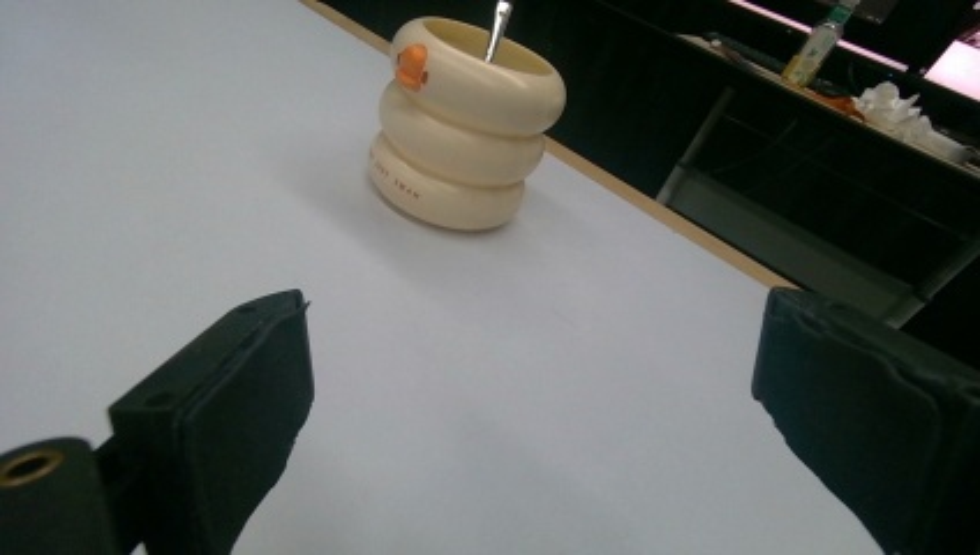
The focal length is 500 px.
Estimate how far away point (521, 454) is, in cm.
20.1
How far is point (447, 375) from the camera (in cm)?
21.9
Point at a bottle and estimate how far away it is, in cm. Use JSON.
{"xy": [817, 40], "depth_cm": 113.1}
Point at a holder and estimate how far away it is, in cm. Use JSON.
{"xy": [468, 126], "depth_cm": 26.6}
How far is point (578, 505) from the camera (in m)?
0.19
